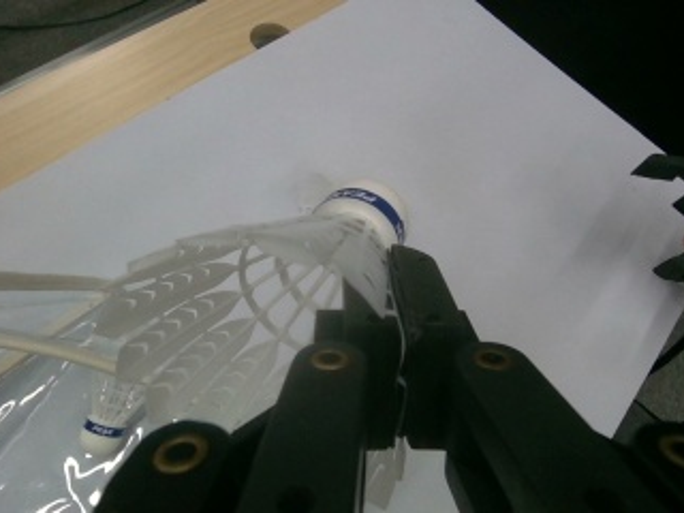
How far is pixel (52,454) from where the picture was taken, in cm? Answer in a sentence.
The range from the camera to pixel (52,454) is 31.0 cm.

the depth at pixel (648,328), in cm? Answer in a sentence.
Pixel (648,328) lies at roughly 45.2 cm from the camera.

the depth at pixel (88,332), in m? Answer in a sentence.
The camera is separated from pixel (88,332) by 0.340 m.

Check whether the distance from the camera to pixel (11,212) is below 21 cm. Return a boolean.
False

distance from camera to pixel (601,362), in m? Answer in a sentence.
From the lens, pixel (601,362) is about 0.426 m away.

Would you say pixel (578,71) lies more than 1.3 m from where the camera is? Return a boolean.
False

